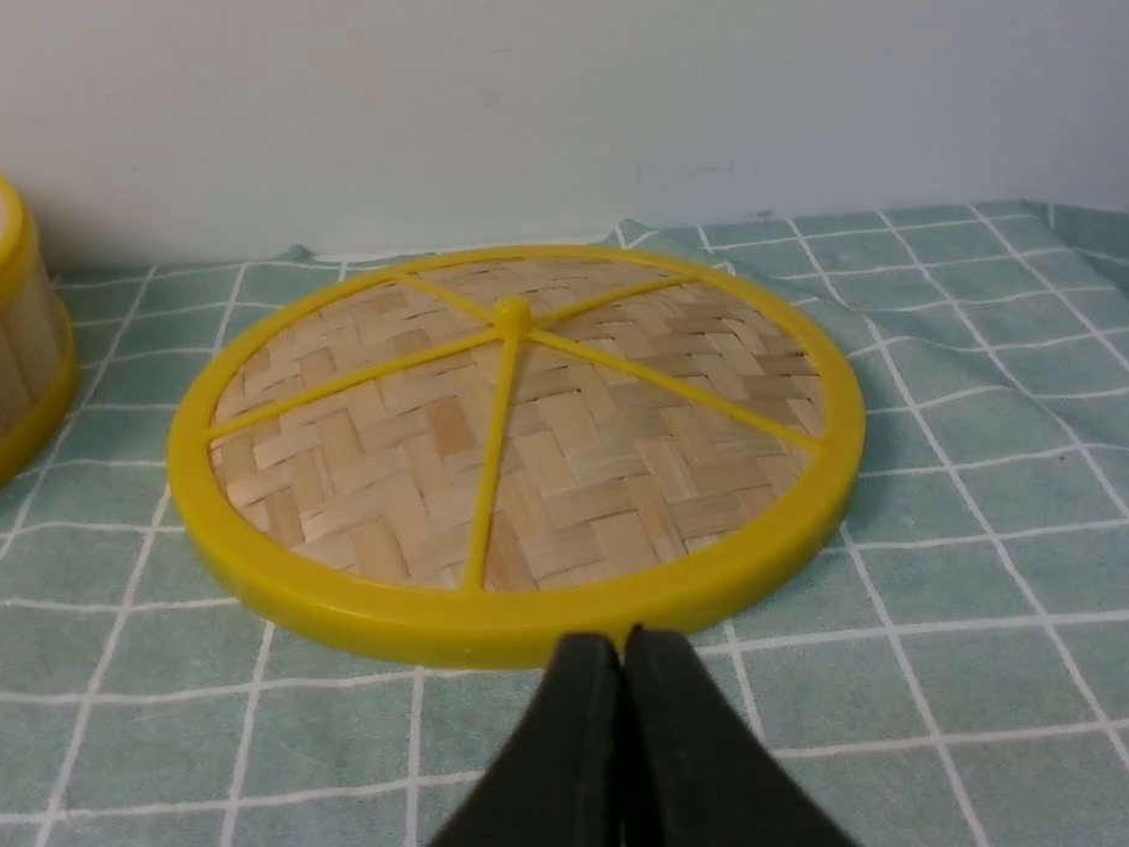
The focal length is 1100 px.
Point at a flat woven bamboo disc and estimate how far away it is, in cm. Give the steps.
Location: (512, 456)
Edges: (169, 480), (863, 436)
Size in the image = √((863 - 169)² + (480 - 436)²) = 695 px
Real size ≈ 22.7 cm
Distance = focal length · real size / size in the image = 1100 · 22.7 / 695 = 35.9 cm
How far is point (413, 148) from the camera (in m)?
0.515
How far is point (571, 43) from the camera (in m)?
0.492
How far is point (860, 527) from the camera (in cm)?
35.3
